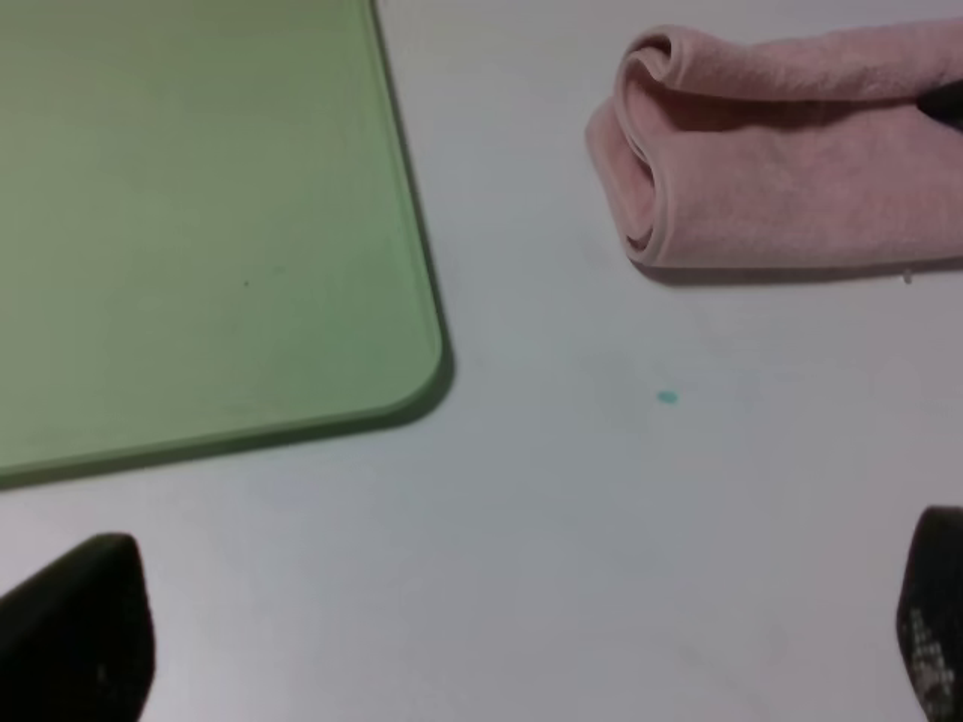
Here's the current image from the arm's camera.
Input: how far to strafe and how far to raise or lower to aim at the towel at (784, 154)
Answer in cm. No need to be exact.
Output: Just 12 cm right and 1 cm up.
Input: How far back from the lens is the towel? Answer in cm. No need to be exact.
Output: Depth: 39 cm.
